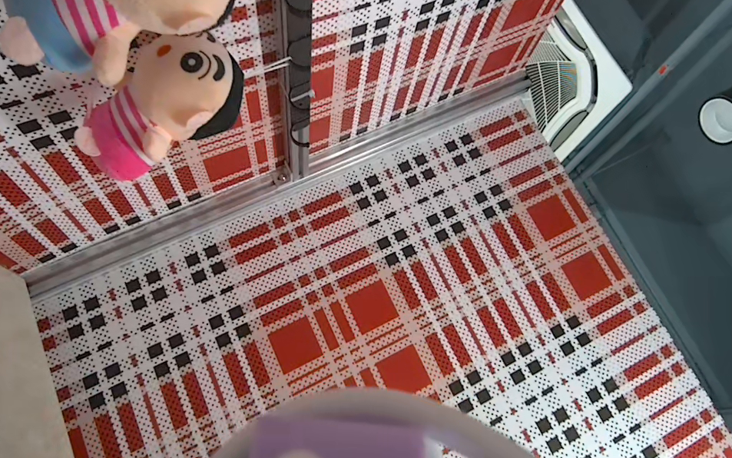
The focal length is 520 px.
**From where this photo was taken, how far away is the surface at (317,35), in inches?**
It's about 25.9 inches away.

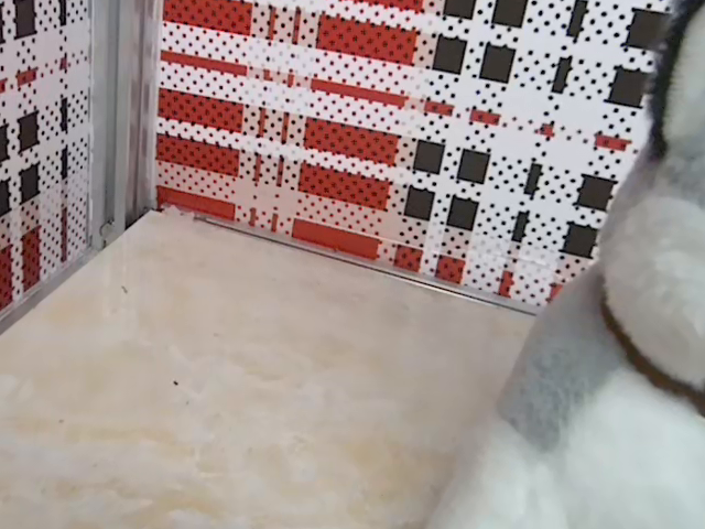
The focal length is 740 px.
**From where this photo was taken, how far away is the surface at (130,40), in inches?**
It's about 20.1 inches away.

